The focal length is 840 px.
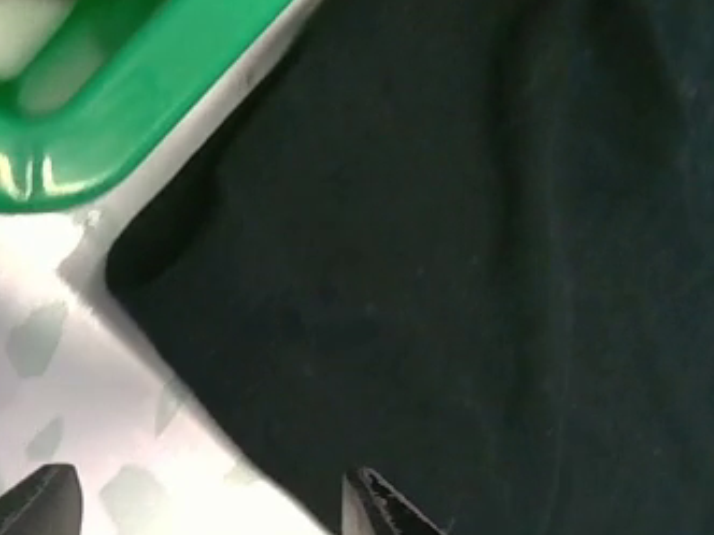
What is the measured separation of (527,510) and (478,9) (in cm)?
13.4

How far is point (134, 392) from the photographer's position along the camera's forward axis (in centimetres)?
17.0

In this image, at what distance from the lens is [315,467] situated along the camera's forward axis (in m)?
0.196

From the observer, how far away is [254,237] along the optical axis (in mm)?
181

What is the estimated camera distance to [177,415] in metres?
0.176

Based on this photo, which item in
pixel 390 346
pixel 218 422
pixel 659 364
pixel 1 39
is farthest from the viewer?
pixel 659 364

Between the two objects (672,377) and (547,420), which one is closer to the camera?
(547,420)

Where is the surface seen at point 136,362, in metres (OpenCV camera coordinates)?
(-0.046, 0.020, 0.170)

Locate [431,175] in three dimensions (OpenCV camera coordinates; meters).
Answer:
(0.017, -0.021, 0.204)

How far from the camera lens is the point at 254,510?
190 mm

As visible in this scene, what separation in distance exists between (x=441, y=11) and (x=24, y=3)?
10.2 centimetres

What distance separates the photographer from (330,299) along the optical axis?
0.634 feet

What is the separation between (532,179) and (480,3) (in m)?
0.045

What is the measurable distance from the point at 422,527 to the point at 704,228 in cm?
18.5

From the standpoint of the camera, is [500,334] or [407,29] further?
[500,334]

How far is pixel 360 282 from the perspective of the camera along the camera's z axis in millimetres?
197

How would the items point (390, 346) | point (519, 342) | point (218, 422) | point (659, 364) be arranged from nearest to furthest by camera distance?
point (218, 422) → point (390, 346) → point (519, 342) → point (659, 364)

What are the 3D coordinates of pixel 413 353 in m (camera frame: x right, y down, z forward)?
(0.014, 0.021, 0.208)

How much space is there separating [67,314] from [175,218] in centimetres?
2.9

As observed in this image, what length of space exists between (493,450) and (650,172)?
9.0 cm

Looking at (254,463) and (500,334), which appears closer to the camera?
(254,463)

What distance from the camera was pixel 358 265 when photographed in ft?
0.644

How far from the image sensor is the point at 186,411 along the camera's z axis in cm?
17.7
